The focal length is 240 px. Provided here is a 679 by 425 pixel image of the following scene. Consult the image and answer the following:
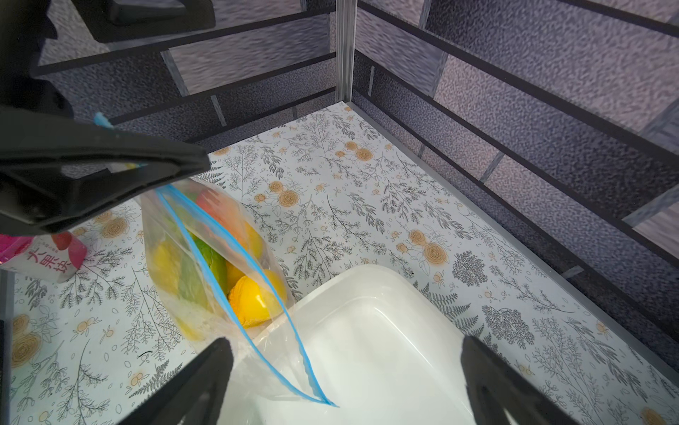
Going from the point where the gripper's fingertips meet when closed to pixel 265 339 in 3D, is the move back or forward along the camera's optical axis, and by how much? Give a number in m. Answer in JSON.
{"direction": "forward", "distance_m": 0.166}

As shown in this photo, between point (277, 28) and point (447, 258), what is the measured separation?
1.816 feet

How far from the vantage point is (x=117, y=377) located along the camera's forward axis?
11.85 inches

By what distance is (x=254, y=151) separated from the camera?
1.790 ft

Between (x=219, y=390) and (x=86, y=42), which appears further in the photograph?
(x=86, y=42)

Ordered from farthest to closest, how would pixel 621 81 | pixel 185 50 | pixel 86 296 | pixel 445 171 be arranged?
pixel 445 171 > pixel 185 50 > pixel 86 296 > pixel 621 81

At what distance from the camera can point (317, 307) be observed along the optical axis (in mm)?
305

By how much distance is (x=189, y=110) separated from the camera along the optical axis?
50.2 cm

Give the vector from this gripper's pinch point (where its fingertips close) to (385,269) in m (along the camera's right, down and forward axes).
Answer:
(0.057, 0.018, 0.223)

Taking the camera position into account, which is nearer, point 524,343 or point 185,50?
point 524,343

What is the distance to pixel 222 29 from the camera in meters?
0.45

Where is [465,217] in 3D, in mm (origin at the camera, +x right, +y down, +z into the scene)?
(242, 6, 468)

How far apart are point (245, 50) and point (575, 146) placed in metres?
0.60

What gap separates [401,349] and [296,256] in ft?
0.68

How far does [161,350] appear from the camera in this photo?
31.9 centimetres

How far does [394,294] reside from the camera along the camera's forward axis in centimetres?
32.9

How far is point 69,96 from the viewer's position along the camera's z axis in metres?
0.38

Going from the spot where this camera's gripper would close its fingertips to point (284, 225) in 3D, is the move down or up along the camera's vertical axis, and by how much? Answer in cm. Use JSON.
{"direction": "up", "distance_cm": 3.1}

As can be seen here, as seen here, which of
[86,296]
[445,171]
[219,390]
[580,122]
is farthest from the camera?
[445,171]

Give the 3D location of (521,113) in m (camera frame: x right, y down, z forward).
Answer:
(0.286, -0.151, 0.379)

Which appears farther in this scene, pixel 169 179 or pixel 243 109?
pixel 243 109

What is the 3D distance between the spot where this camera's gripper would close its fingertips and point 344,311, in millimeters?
267

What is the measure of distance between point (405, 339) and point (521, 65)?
41.4 cm

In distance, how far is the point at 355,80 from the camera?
2.170 ft

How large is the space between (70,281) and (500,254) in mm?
706

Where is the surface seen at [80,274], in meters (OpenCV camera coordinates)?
(-0.409, 0.087, 0.370)

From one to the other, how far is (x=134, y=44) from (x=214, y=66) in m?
0.12
